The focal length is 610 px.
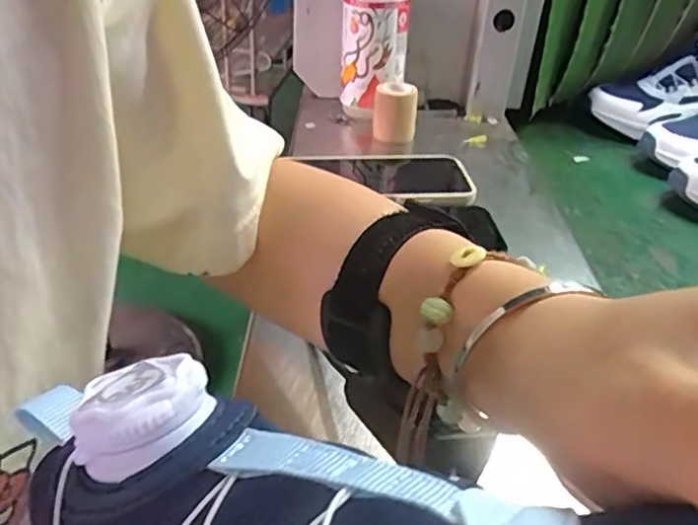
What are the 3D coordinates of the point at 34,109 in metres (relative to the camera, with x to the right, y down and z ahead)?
(-0.100, -0.049, 0.195)

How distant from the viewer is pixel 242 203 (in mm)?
246

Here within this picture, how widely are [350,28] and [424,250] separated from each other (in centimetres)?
46.4

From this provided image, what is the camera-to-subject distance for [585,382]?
4.59 inches

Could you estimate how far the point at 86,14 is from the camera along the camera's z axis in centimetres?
19.7

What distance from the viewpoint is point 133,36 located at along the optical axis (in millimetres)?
232

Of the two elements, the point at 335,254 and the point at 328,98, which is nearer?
the point at 335,254

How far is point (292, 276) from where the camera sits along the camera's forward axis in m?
0.24

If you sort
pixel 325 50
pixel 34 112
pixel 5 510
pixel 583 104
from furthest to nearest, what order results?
pixel 583 104 → pixel 325 50 → pixel 5 510 → pixel 34 112

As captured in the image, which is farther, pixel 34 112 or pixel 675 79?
pixel 675 79

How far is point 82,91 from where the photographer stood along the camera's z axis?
20.1 centimetres

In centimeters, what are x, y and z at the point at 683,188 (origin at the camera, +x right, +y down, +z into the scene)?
(31.9, -7.0, 58.1)

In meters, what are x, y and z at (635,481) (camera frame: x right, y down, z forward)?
(0.045, 0.035, 0.097)

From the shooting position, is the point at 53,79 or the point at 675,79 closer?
the point at 53,79

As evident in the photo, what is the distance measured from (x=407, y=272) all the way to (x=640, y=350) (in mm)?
102

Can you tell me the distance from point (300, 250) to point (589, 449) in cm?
15.2

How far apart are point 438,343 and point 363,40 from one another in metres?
0.48

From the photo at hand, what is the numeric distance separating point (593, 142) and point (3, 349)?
68.2 cm

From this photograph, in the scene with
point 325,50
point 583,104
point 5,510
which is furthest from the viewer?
point 583,104

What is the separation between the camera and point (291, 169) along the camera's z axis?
11.07 inches

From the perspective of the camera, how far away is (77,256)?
8.52 inches

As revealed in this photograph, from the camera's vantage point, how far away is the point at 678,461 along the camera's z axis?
8.4cm

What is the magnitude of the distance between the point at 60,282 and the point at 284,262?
0.268 ft
